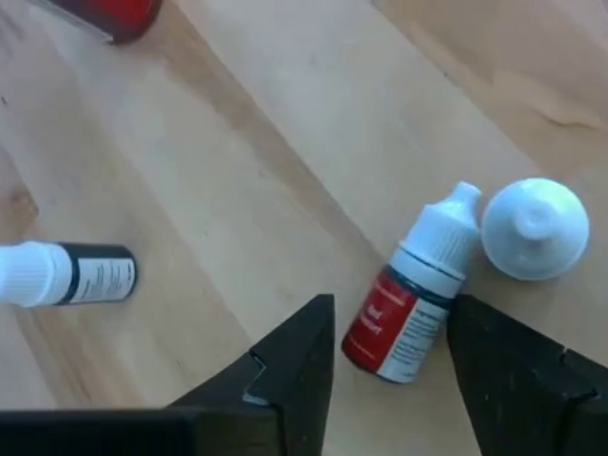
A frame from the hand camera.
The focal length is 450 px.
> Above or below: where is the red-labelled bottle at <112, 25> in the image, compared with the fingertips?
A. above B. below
A
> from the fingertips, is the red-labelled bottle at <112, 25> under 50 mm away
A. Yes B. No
B
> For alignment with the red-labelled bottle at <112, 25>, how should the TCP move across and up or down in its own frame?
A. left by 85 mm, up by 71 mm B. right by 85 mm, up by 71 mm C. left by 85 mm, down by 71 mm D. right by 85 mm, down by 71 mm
A
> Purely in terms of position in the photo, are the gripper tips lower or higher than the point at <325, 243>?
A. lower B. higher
A
